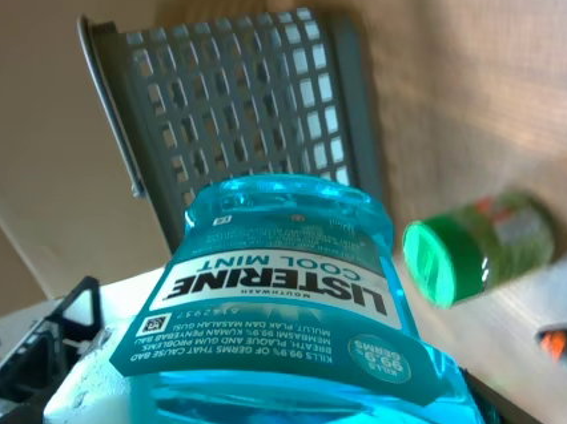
**Question:** Euclidean distance, fingertips → the white label @ column 250, row 274?
**Answer:** 2.8 centimetres.

